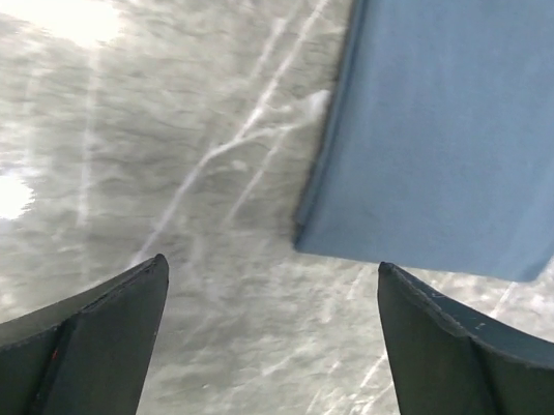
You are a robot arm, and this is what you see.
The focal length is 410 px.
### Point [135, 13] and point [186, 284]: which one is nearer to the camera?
Point [135, 13]

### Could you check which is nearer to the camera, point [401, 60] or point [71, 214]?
Point [71, 214]

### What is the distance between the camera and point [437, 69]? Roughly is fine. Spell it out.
Twenty-four centimetres

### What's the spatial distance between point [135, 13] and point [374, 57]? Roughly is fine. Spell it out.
Twelve centimetres

